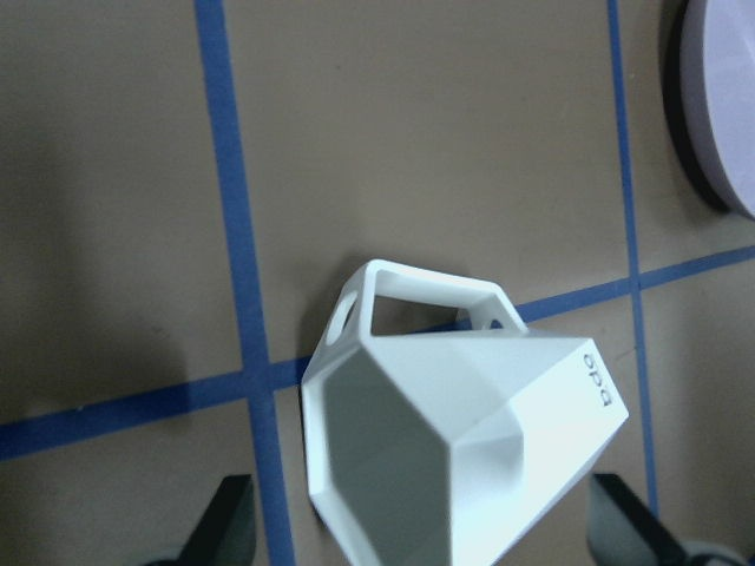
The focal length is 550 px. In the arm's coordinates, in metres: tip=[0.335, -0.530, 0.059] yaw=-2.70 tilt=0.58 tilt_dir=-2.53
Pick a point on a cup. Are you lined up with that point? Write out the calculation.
Cup: pixel (472, 436)
Where the gripper would land: (422, 480)
Offset right in the image ≈ 0.009 m
Offset up in the image ≈ 0.015 m
Image right, in the arm's axes = (cos(yaw), sin(yaw)) = (cos(-2.70), sin(-2.70)) = (-0.904, -0.427)
Image up, in the arm's axes = (-sin(yaw), cos(yaw)) = (0.427, -0.904)
Move = offset right · image right + offset up · image up = 0.009 · (-0.904, -0.427) + 0.015 · (0.427, -0.904) = (-0.002, -0.017) m
Goal = tip + move = (0.335, -0.530) + (-0.002, -0.017) = (0.333, -0.547) m
Length of the move = √((-0.002)² + (-0.017)²) = 0.017 m
Lined up (within 0.02 m)? 0.017 < 0.02, so yes
